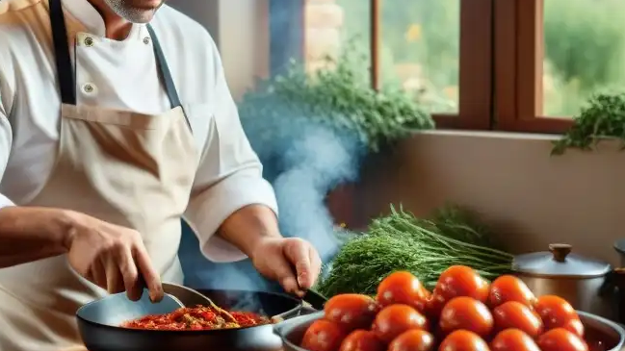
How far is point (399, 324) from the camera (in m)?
1.82
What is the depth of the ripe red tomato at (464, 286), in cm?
190.1
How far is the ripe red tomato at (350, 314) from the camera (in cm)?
191.9
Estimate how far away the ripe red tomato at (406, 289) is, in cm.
191.7
